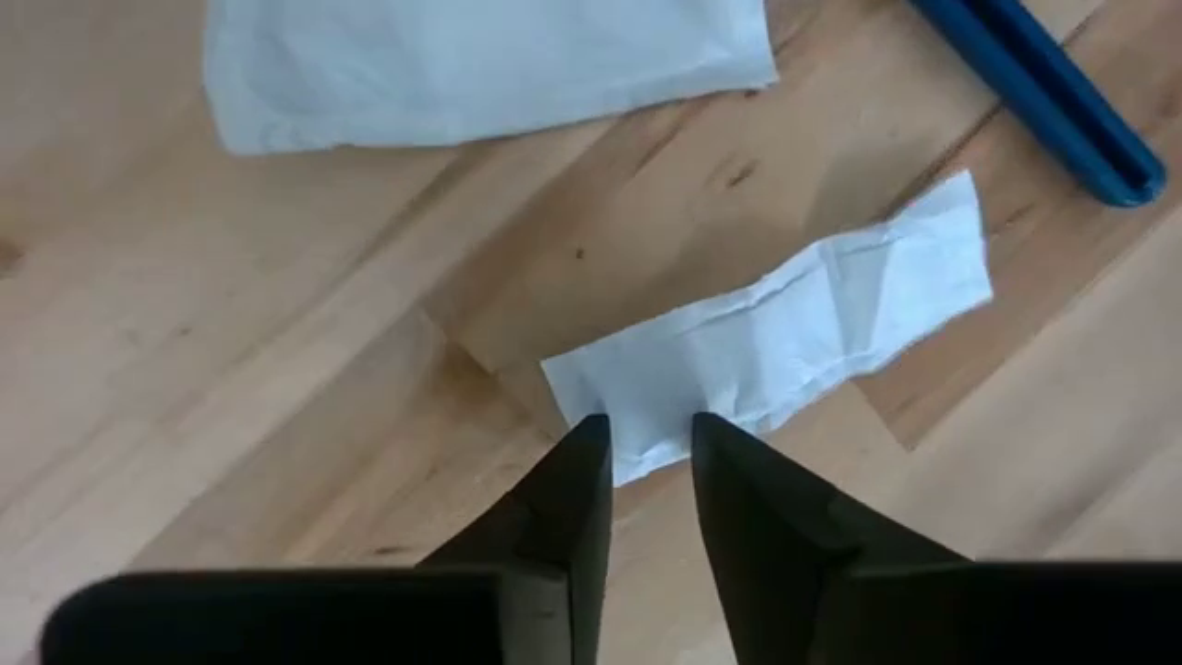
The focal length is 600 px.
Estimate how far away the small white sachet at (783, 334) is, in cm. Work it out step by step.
True size ≈ 2.6 cm
Edges: (759, 279), (814, 402)
Apparent size = √((814 - 759)² + (402 - 279)²) = 135 px
Distance = focal length × true size / apparent size = 600 × 2.6 / 135 = 11.6 cm
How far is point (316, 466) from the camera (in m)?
0.102
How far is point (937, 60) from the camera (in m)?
0.108
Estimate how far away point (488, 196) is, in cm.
9.9
